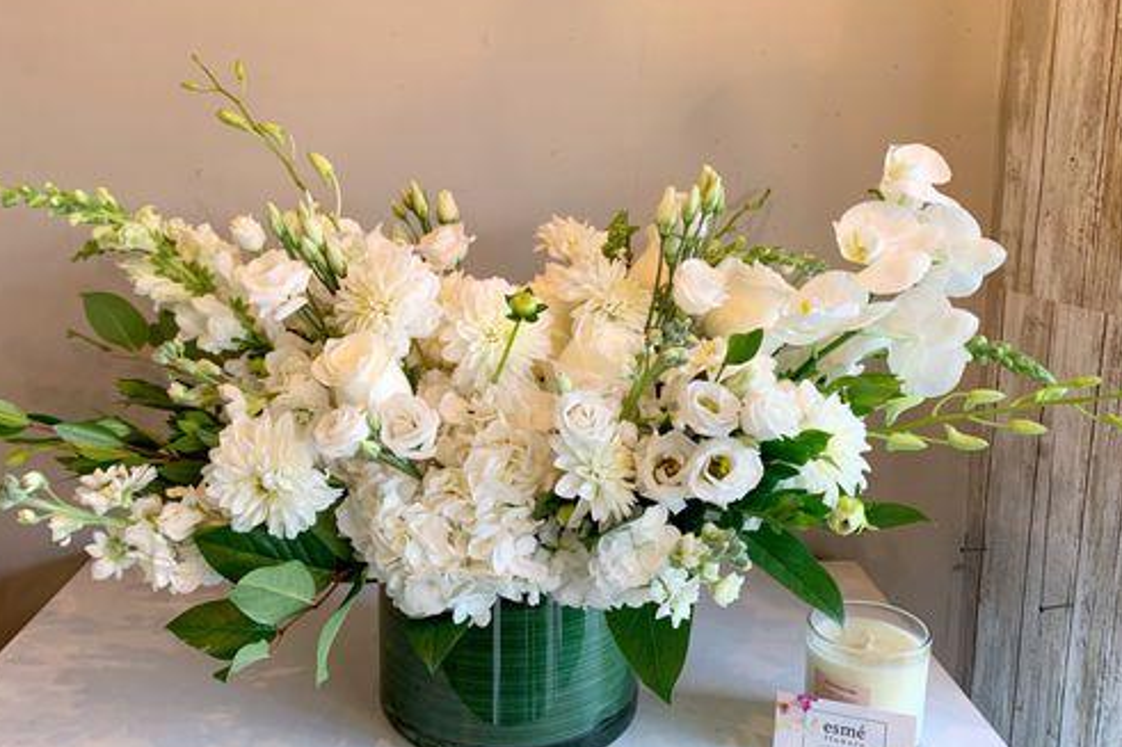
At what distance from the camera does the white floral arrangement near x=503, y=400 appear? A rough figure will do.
It's 98 centimeters away.
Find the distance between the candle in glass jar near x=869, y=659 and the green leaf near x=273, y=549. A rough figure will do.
Roughly 36 centimeters in a straight line.
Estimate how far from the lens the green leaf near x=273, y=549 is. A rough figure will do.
The depth is 101 centimeters.
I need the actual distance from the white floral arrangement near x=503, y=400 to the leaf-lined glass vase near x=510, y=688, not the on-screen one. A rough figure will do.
Roughly 19 centimeters in a straight line.
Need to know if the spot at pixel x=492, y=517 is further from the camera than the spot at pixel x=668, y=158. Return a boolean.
false
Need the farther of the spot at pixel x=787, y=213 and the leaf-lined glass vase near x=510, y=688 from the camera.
That would be the spot at pixel x=787, y=213.
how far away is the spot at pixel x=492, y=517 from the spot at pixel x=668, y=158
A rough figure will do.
The distance is about 47 centimeters.
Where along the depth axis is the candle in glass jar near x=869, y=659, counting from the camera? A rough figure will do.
Around 106 centimeters.
